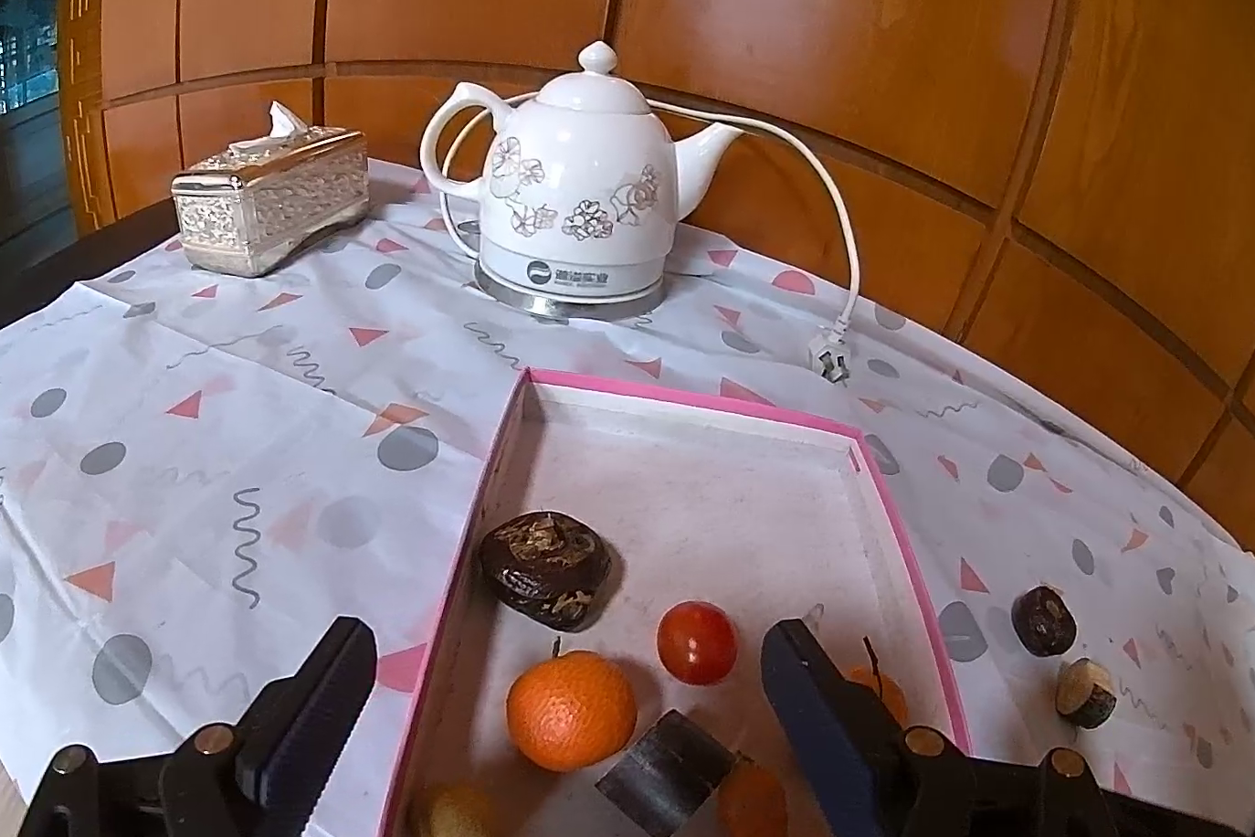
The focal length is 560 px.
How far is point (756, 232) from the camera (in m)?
0.466
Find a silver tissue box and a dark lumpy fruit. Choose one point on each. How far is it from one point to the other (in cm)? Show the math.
Silver tissue box: pixel (271, 201), depth ≈ 38.6 cm
Dark lumpy fruit: pixel (545, 573), depth ≈ 19.3 cm
Offset in the image plane ≈ 35.3 cm
Depth offset = 38.6 - 19.3 = 19.3 cm
Straight-line distance = √(offset in the image plane² + depth offset²) = √(35.3² + 19.3²) = 40.2 cm
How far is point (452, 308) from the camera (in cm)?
37.5
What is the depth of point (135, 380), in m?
0.289
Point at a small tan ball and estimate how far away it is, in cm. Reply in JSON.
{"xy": [460, 824], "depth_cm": 12.6}
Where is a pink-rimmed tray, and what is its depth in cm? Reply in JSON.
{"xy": [785, 501], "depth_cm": 27.0}
